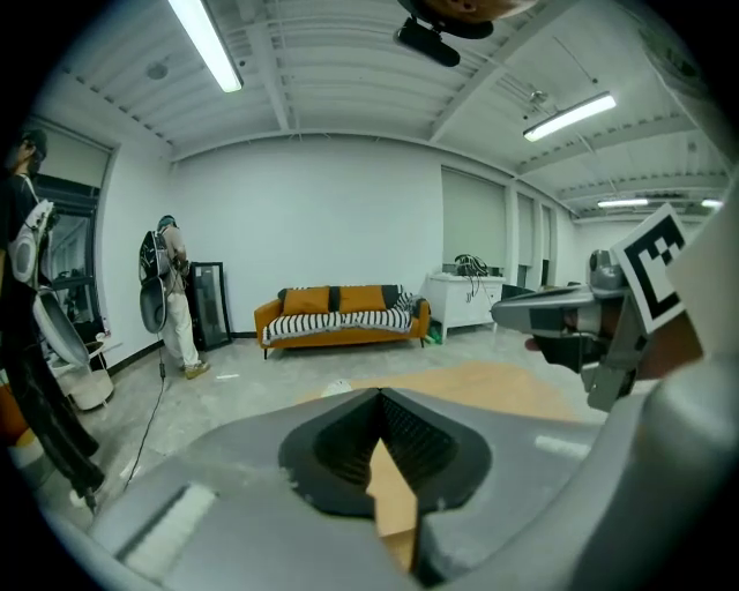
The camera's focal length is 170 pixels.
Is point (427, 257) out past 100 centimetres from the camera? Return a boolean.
True
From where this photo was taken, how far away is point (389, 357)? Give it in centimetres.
About 164.8 centimetres.
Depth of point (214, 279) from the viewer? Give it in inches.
About 61.8 inches.
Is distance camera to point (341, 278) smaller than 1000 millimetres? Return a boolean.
False
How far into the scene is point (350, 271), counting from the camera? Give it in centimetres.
About 206.5 centimetres.
